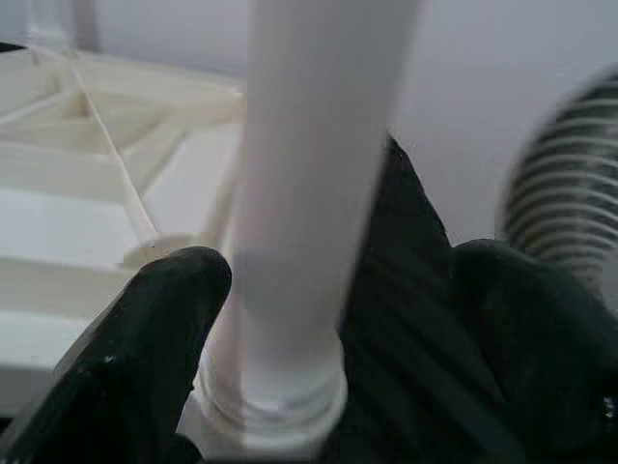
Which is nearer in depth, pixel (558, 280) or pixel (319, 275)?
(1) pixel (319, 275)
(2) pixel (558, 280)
2
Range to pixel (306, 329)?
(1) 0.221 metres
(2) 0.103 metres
2
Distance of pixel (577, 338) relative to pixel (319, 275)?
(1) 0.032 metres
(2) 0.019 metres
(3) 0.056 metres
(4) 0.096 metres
3
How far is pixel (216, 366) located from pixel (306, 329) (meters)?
0.025 metres
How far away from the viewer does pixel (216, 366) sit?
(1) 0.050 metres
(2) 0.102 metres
2
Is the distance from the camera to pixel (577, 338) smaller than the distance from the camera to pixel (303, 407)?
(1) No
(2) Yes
2
